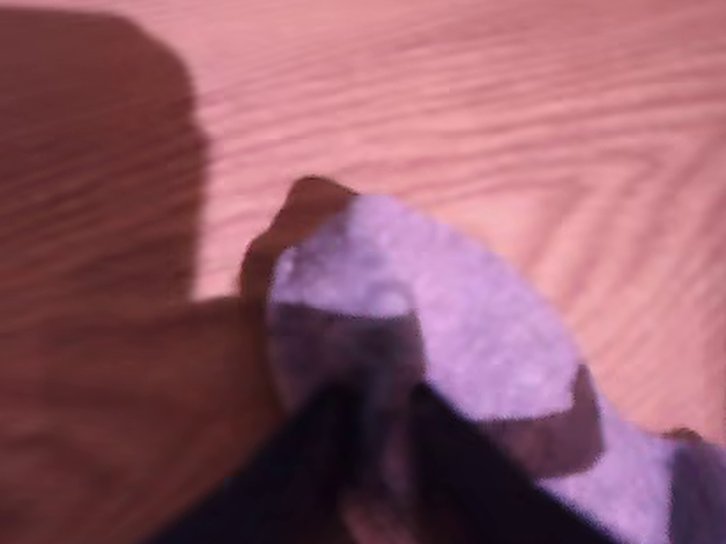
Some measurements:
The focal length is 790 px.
depth margin point (184, 2) over point (48, 492): 1.0 inches
camera depth of point (159, 439): 5.7 inches
point (258, 2) observed depth: 6.7 inches
point (716, 430)-point (140, 115) closer to camera: point (140, 115)
